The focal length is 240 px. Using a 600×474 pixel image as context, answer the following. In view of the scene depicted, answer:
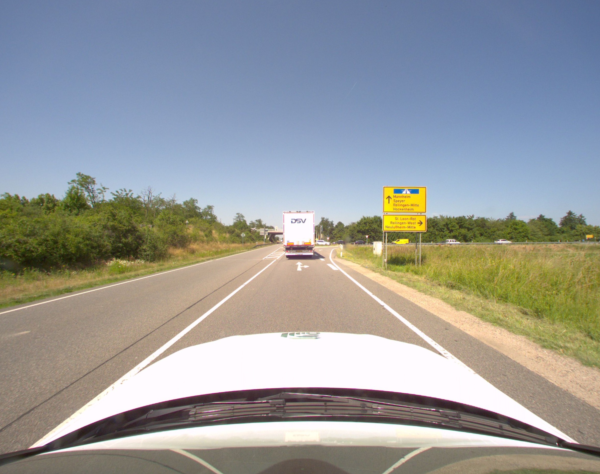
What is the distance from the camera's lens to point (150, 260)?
1876 centimetres

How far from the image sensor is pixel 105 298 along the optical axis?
6.75m

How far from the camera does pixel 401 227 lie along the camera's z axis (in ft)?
42.2

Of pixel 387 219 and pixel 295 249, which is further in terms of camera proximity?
pixel 295 249

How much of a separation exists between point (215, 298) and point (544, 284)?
28.2 ft

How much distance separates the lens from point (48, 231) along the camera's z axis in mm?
12056

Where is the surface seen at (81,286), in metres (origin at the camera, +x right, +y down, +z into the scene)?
(-7.71, 1.72, 8.40)

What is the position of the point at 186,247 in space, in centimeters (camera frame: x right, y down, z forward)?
(-1464, 140, 3103)

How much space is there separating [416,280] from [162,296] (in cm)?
902

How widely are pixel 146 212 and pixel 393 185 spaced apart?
157 ft

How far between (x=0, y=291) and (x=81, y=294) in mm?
3466

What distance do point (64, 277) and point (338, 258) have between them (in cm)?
1844

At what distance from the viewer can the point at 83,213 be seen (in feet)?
65.9

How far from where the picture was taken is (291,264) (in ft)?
51.2

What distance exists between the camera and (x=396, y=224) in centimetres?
1289

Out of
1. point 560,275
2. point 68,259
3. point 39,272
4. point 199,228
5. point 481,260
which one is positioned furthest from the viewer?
point 199,228

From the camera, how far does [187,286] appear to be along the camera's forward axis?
8.33 metres

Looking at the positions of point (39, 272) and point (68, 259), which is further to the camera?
point (68, 259)

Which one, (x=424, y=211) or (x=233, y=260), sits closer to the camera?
(x=424, y=211)

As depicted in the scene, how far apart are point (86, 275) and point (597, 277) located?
58.0 ft

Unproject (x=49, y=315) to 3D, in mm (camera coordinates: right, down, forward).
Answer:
(-5432, 1673, 5149)

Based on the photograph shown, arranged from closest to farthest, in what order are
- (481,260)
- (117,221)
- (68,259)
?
(481,260) < (68,259) < (117,221)

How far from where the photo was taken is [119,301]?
6.27m
